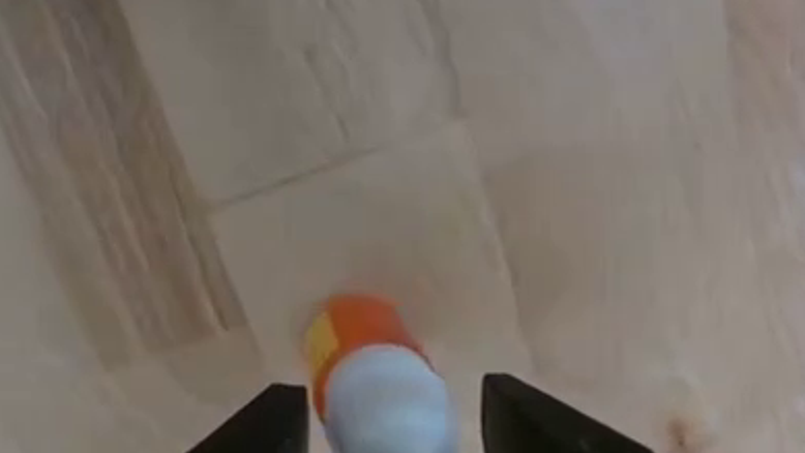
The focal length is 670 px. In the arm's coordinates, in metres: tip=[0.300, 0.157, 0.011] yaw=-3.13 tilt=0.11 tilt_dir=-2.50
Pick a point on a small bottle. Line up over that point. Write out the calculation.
Small bottle: pixel (377, 385)
Going straight down, the gripper lands at: (397, 397)
Gap right in the image ~ -0.006 m
Gap up in the image ~ 0.008 m
Image right, in the arm's axes = (cos(yaw), sin(yaw)) = (cos(-3.13), sin(-3.13)) = (-1.000, -0.012)
Image up, in the arm's axes = (-sin(yaw), cos(yaw)) = (0.012, -1.000)
Move = gap right * image right + gap up * image up = -0.006 * (-1.000, -0.012) + 0.008 * (0.012, -1.000) = (0.006, -0.008) m
New position = tip + move = (0.300, 0.157) + (0.006, -0.008) = (0.306, 0.149) m
Distance to move = sqrt(0.006**2 + (-0.008)**2) = 0.010 m
Lined up already (within 0.02 m)? 0.010 < 0.02, so yes
